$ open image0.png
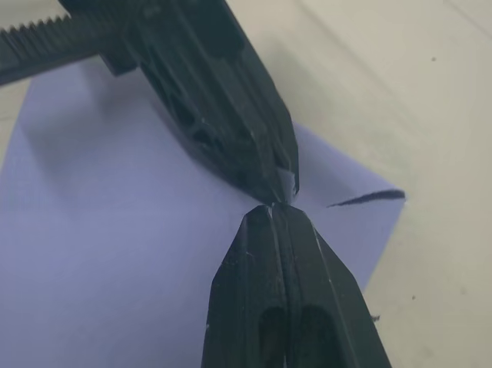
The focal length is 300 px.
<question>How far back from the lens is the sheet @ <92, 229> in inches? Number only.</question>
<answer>3.9</answer>
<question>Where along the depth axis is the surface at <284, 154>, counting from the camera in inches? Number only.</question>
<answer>3.8</answer>
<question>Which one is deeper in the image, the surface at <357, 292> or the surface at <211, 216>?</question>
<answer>surface at <211, 216></answer>
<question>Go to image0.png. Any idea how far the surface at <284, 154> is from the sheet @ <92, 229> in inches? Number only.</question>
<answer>2.7</answer>
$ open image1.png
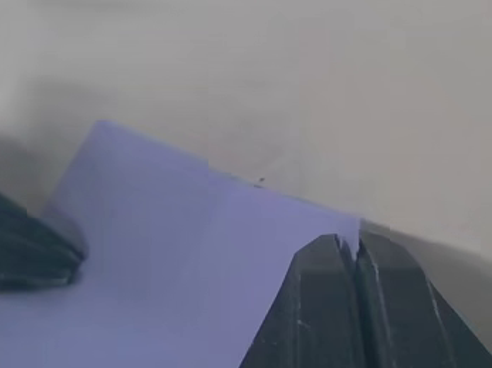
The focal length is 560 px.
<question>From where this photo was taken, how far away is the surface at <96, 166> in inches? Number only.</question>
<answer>6.7</answer>
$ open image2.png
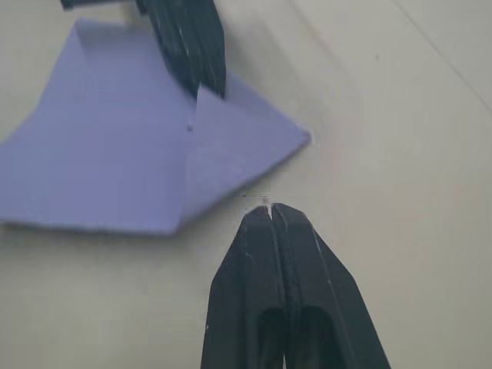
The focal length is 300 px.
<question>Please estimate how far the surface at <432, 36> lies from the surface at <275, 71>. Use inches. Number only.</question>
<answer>6.5</answer>
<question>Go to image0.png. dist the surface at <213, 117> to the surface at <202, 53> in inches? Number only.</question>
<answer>0.7</answer>
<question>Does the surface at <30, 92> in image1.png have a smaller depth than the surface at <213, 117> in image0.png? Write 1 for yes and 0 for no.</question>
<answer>0</answer>
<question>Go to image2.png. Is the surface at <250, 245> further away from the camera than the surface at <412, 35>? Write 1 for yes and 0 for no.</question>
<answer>0</answer>
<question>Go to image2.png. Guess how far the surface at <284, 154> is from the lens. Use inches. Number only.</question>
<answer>6.5</answer>
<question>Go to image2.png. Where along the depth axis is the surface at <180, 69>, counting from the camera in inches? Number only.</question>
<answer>6.2</answer>
